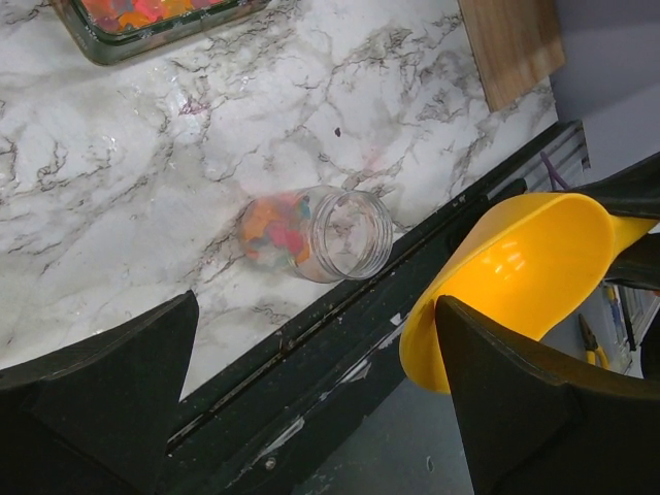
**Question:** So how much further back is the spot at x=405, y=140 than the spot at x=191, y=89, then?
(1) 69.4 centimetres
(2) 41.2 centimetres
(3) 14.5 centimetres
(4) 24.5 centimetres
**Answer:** (3) 14.5 centimetres

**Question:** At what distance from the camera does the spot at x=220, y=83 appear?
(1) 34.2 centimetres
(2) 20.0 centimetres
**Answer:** (1) 34.2 centimetres

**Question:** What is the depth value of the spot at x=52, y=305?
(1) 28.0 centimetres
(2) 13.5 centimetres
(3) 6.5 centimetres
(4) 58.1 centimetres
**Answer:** (1) 28.0 centimetres

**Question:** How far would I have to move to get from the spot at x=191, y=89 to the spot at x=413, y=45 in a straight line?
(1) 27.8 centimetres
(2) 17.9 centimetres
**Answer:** (1) 27.8 centimetres

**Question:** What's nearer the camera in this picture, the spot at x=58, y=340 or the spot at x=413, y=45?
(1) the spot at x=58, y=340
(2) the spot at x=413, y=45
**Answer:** (1) the spot at x=58, y=340

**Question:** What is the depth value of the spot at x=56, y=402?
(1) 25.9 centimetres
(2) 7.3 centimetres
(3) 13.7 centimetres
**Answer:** (2) 7.3 centimetres

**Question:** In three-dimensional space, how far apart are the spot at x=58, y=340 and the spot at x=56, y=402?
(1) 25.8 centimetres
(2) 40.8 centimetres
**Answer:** (1) 25.8 centimetres

